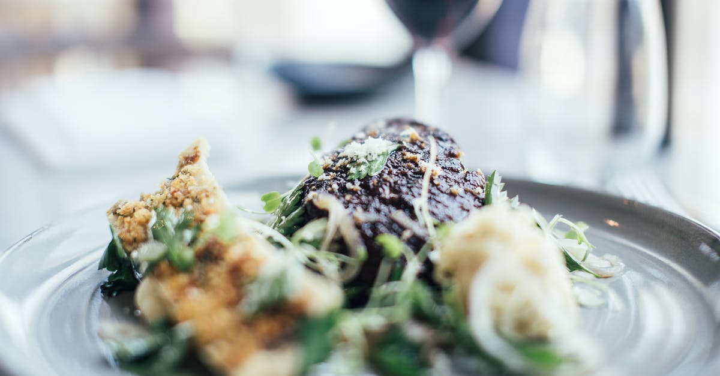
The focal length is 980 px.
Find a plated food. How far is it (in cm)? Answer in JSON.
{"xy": [355, 270], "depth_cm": 36.1}
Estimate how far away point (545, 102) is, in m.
0.651
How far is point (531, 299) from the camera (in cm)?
32.6
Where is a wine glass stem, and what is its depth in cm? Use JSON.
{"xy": [431, 81], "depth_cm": 64.1}
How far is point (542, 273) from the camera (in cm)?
33.3
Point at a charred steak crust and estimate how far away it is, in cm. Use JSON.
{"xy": [398, 187], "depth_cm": 38.3}
